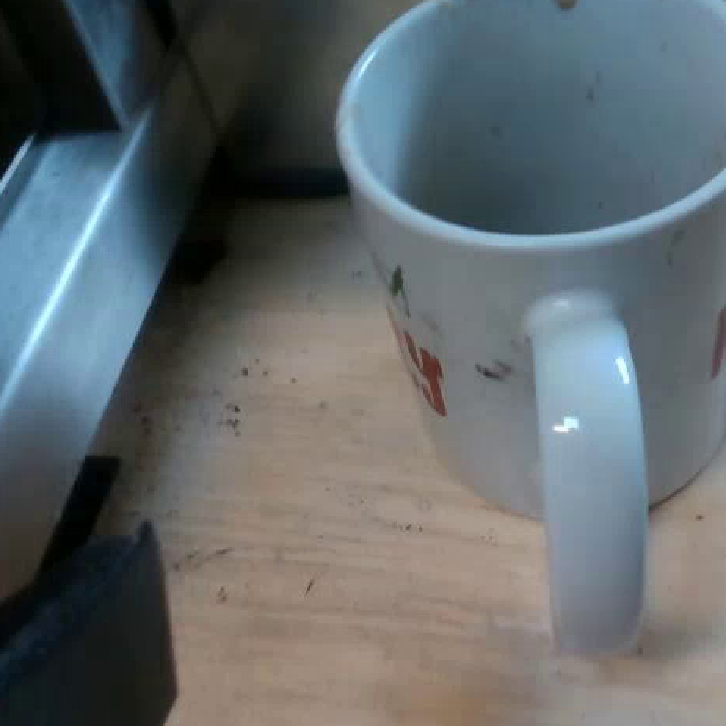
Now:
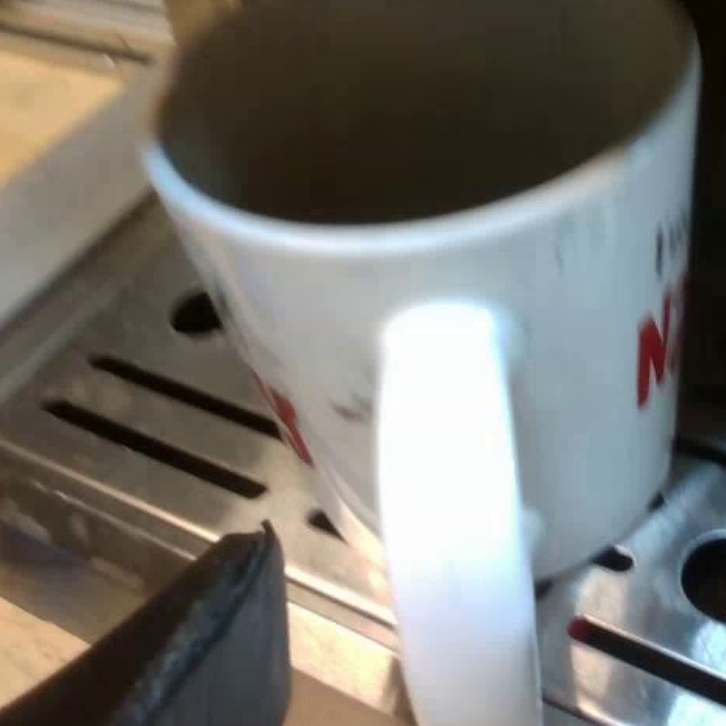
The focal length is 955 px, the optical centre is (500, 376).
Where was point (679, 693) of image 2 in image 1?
out of view
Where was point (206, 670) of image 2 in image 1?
on the gripper
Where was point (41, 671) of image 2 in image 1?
out of view
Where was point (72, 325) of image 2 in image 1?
out of view
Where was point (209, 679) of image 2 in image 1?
on the gripper
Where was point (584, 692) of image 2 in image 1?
out of view
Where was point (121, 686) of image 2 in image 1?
on the gripper
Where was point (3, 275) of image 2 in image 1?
out of view
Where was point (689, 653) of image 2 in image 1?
out of view
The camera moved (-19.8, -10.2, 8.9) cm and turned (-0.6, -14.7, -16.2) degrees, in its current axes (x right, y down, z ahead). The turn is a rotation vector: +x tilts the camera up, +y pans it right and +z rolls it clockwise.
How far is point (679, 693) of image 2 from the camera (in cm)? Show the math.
In image 1: out of view, so can't triangulate
Depth by eye: about 17.6 cm
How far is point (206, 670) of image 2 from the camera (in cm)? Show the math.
In image 1: it moves with the camera, so can't triangulate
Depth by eye: about 8.0 cm
